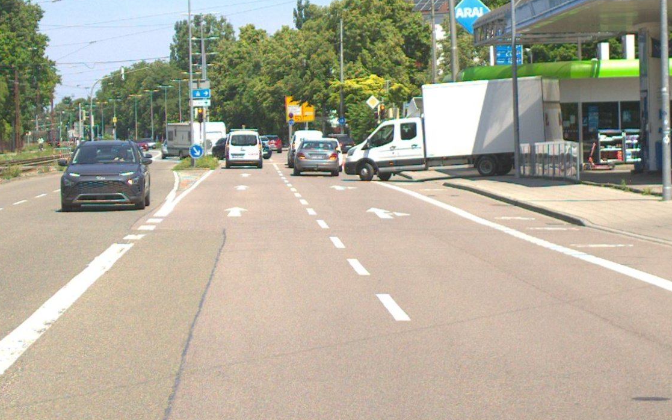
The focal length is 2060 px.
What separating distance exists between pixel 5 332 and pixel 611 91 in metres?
64.3

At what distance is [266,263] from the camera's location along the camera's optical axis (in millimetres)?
24841

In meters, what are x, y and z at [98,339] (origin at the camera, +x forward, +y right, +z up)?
(15.28, -1.76, -0.95)

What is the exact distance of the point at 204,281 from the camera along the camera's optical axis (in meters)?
21.7

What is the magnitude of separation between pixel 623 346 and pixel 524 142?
57469mm

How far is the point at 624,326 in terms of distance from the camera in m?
16.6

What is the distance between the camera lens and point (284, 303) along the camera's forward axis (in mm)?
18508

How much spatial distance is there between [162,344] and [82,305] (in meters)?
3.51

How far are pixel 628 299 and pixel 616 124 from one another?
59866 millimetres

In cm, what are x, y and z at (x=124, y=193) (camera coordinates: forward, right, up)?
(4310, -443, 34)

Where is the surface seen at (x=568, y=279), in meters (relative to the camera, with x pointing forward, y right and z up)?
(22.20, 2.49, -0.74)

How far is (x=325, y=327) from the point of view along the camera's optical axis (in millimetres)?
16297

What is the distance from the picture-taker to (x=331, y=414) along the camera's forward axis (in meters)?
11.1

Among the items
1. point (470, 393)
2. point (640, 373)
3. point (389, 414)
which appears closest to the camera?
point (389, 414)

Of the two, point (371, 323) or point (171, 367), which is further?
point (371, 323)

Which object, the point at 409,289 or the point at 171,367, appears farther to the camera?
the point at 409,289

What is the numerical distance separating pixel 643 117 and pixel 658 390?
67389 mm

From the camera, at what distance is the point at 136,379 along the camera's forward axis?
12729 millimetres

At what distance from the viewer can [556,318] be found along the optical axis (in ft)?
56.9

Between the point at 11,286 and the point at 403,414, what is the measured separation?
10.4 m

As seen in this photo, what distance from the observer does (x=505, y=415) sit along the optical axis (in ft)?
36.8

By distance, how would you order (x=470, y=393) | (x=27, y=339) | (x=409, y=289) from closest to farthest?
(x=470, y=393), (x=27, y=339), (x=409, y=289)

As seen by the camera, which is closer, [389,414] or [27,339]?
[389,414]
